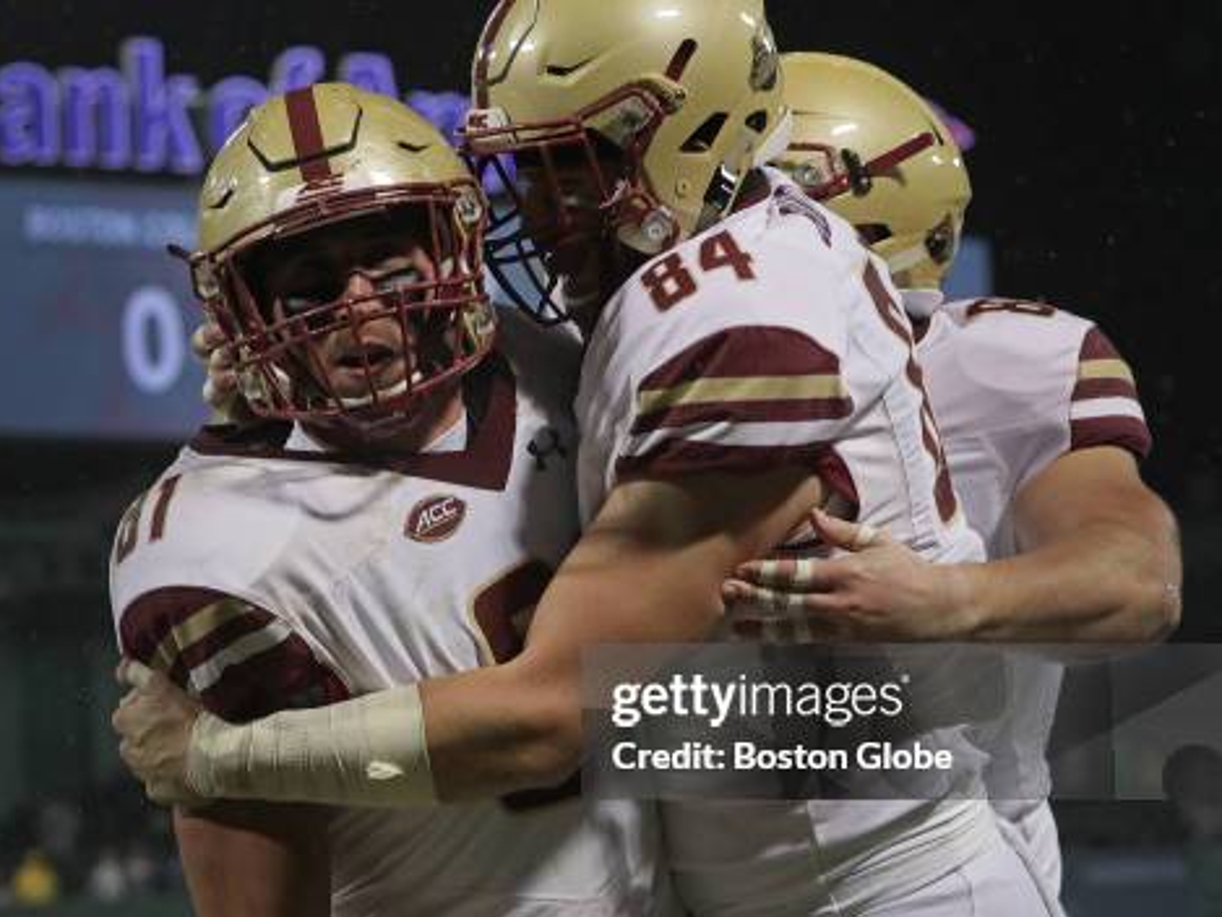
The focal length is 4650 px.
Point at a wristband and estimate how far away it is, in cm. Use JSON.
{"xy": [319, 754], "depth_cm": 385.7}
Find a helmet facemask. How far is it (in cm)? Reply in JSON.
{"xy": [355, 303], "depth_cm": 396.7}
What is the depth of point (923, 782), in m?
4.04
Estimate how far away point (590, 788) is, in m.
3.99
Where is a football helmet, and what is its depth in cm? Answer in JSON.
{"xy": [321, 194], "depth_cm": 397.9}
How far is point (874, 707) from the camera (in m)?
4.04
